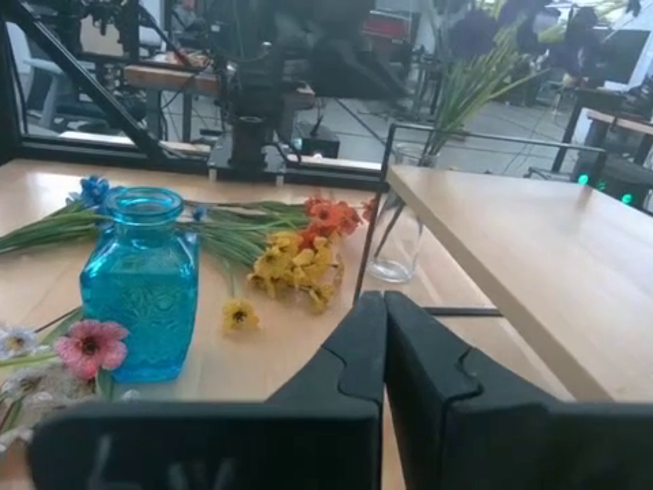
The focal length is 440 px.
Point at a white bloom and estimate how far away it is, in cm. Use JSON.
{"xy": [15, 345], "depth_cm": 30.2}
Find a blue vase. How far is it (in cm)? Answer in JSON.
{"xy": [139, 276], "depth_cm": 25.9}
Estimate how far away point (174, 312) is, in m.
0.276
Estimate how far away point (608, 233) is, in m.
0.282
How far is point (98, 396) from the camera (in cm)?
27.2
